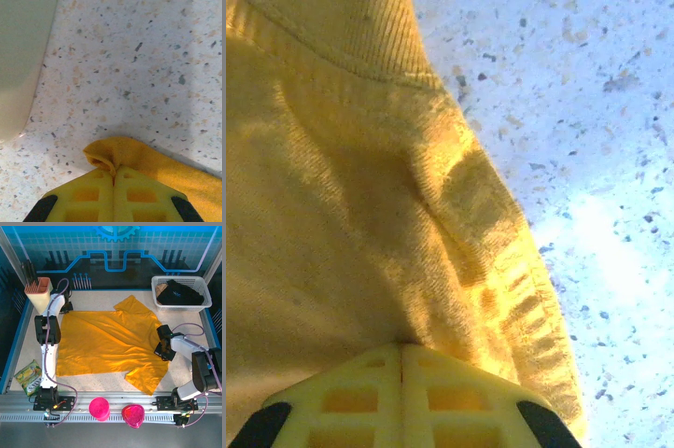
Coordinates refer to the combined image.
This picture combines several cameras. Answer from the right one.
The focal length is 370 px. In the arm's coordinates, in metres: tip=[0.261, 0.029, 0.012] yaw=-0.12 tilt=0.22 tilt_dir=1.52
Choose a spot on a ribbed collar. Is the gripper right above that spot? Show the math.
Ribbed collar: pixel (368, 37)
Spot straight below the gripper: (402, 359)
Gap right in the picture ≈ -0.006 m
Gap up in the picture ≈ 0.076 m
Picture right, in the arm's axes = (cos(yaw), sin(yaw)) = (cos(-0.12), sin(-0.12)) = (0.993, -0.120)
Picture up, in the arm's axes = (-sin(yaw), cos(yaw)) = (0.120, 0.993)
Move = gap right × picture right + gap up × picture up = -0.006 × (0.993, -0.120) + 0.076 × (0.120, 0.993) = (0.003, 0.076) m
New position = tip + move = (0.261, 0.029) + (0.003, 0.076) = (0.264, 0.105) m
Distance to move = √(0.003² + 0.076²) = 0.076 m
Lined up (within 0.02 m)? 0.076 ≥ 0.02, so no
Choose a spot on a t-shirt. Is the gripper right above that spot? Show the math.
T-shirt: pixel (284, 215)
Spot straight below the gripper: (402, 359)
Gap right in the picture ≈ -0.027 m
Gap up in the picture ≈ 0.038 m
Picture right, in the arm's axes = (cos(yaw), sin(yaw)) = (cos(-0.12), sin(-0.12)) = (0.993, -0.120)
Picture up, in the arm's axes = (-sin(yaw), cos(yaw)) = (0.120, 0.993)
Move = gap right × picture right + gap up × picture up = -0.027 × (0.993, -0.120) + 0.038 × (0.120, 0.993) = (-0.022, 0.041) m
New position = tip + move = (0.261, 0.029) + (-0.022, 0.041) = (0.239, 0.070) m
Distance to move = √((-0.022)² + 0.041²) = 0.047 m
Lined up (within 0.02 m)? 0.047 ≥ 0.02, so no
